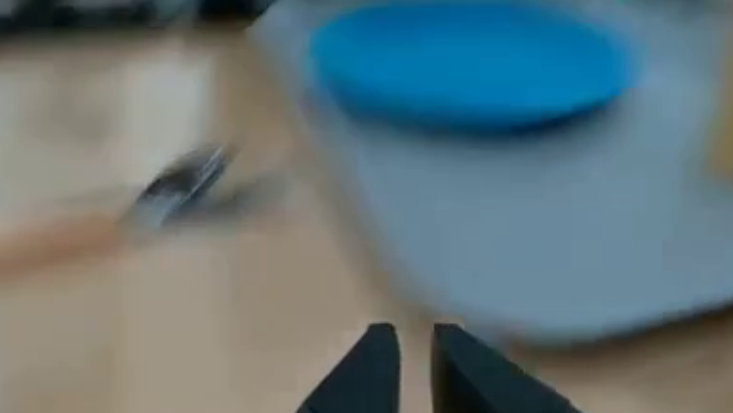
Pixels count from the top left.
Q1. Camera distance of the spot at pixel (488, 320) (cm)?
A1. ~24.1 centimeters

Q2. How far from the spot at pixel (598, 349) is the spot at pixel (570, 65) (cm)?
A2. ~29.1 centimeters

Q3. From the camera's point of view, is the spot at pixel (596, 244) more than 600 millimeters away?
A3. no

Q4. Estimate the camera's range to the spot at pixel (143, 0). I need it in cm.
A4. ~57.0 centimeters

